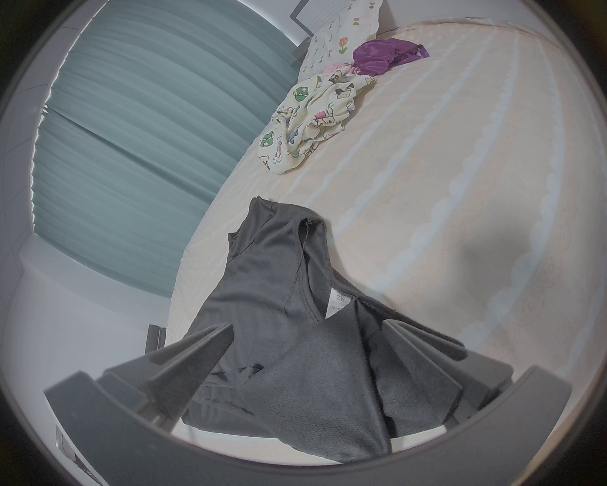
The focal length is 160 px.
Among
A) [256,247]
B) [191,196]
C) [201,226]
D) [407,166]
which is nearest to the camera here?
[407,166]

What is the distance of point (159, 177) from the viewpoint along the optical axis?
1.113m

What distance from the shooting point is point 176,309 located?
27.40 inches

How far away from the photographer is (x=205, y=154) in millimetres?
1181

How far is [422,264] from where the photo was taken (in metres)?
0.108

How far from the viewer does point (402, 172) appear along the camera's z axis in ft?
0.482

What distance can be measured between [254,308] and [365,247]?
174mm

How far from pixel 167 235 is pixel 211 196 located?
70.3 cm

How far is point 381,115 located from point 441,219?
0.205 metres

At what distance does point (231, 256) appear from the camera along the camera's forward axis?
1.093ft

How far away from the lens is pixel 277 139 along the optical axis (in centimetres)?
30.4

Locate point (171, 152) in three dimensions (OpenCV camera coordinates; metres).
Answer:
(-1.120, -0.769, 1.043)

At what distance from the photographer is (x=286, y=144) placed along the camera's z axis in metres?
0.280

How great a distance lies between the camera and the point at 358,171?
19.3 centimetres

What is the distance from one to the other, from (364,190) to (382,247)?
0.240 ft

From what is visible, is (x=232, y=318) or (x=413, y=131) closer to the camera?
(x=413, y=131)

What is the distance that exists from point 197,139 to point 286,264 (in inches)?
59.80

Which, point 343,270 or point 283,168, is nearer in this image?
point 343,270

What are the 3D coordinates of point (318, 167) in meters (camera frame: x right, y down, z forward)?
(0.025, -0.128, 0.261)

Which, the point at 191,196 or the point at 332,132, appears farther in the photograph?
the point at 191,196

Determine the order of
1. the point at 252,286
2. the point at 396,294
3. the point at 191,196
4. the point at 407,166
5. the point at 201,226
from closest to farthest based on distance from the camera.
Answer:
the point at 396,294
the point at 407,166
the point at 252,286
the point at 201,226
the point at 191,196

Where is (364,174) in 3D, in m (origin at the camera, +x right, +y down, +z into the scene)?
(0.075, -0.084, 0.185)

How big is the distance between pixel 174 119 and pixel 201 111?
0.747ft
